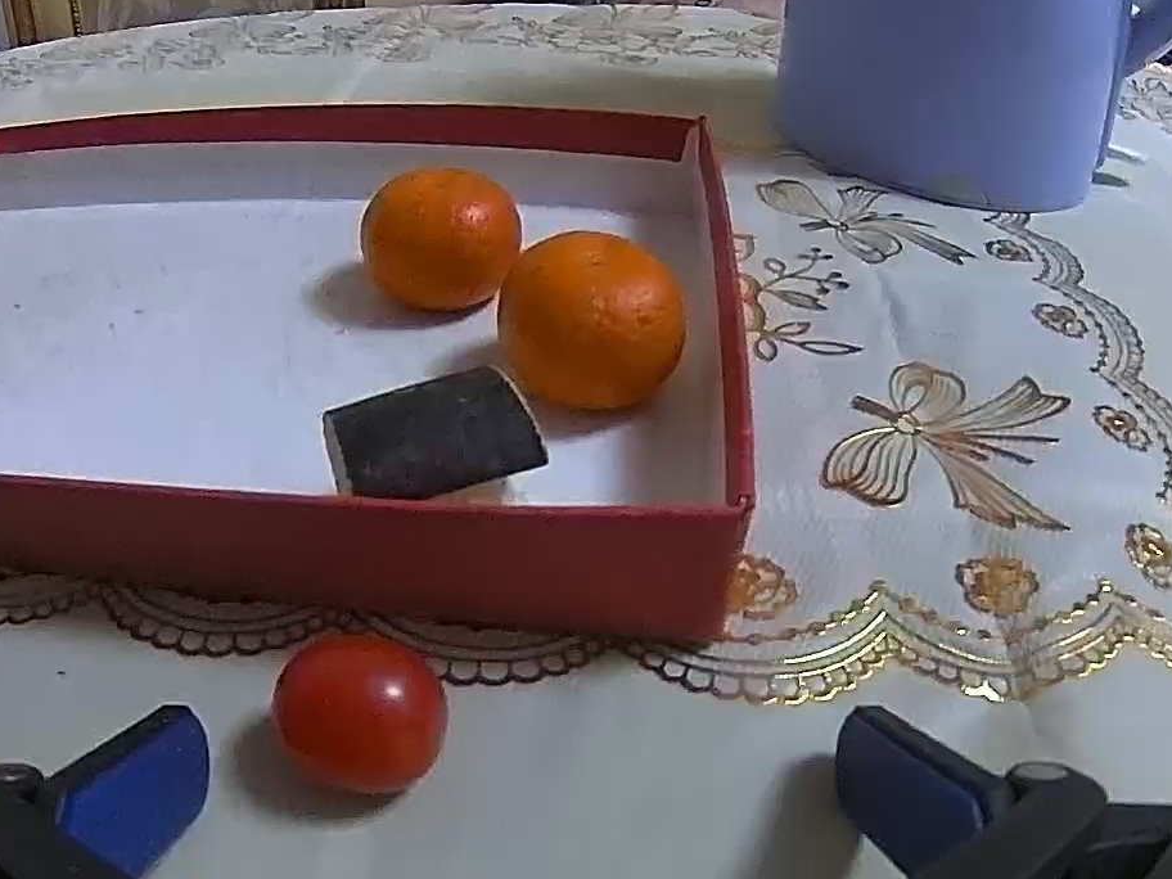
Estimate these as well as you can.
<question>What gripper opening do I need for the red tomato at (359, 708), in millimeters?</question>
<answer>27 mm or so.</answer>
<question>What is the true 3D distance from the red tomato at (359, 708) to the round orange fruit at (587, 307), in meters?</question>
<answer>My estimate is 0.105 m.</answer>
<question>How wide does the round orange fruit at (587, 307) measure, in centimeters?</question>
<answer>Just about 4.2 cm.</answer>
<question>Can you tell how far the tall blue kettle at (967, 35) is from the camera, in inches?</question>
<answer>Close to 11.8 in.</answer>
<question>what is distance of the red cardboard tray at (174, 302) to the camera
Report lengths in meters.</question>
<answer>Roughly 0.267 m.</answer>
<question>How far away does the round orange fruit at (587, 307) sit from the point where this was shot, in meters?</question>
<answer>Somewhere near 0.205 m.</answer>
